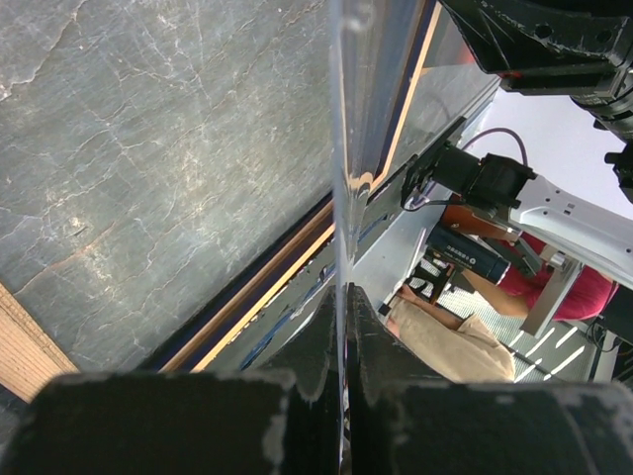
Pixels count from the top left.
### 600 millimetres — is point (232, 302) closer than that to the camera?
yes

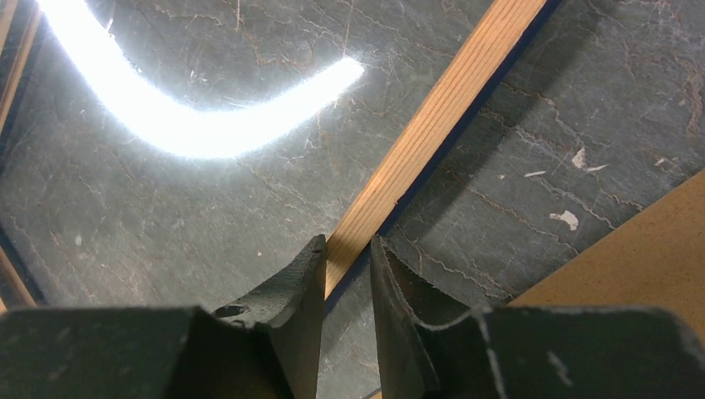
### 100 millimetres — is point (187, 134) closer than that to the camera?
no

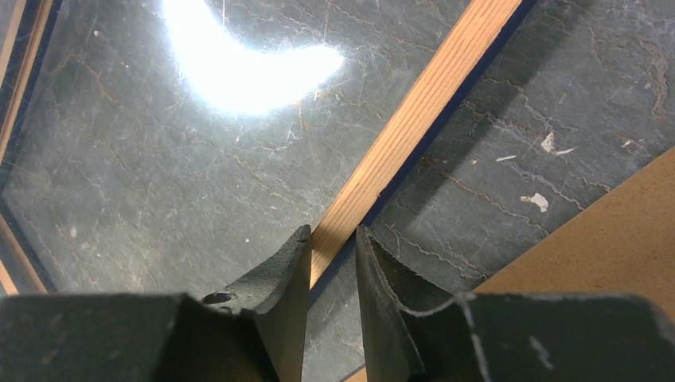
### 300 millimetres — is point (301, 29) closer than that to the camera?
yes

